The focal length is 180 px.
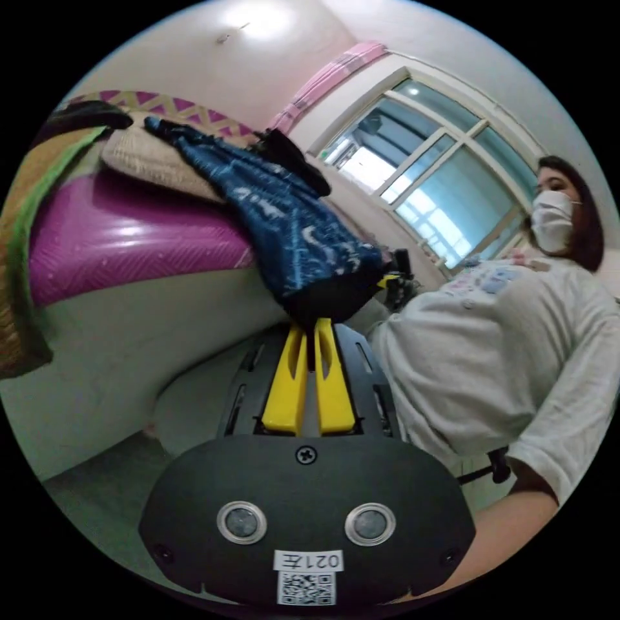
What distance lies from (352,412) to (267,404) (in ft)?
0.111

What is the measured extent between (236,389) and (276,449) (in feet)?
0.110

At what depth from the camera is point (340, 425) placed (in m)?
0.060

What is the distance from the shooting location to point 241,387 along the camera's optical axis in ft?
0.236

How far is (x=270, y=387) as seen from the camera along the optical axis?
0.240ft

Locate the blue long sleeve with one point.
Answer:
[284,226]

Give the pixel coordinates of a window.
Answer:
(439, 187)

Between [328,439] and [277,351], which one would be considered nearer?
[328,439]

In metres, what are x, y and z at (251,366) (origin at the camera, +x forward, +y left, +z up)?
(0.083, 0.030, -0.024)

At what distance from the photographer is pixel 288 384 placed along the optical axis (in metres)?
0.075

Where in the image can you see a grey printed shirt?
(504, 349)

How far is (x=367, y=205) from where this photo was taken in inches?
45.78

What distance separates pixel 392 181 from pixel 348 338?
1.594 meters

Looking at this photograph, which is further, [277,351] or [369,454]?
[277,351]

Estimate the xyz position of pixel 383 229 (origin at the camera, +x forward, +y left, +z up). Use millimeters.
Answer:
(1176, -507, 623)

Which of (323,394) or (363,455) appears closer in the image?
(363,455)

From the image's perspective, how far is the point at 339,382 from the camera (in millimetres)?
76

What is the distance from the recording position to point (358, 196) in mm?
1161

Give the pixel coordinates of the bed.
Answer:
(116, 232)

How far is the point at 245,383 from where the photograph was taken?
0.240 ft
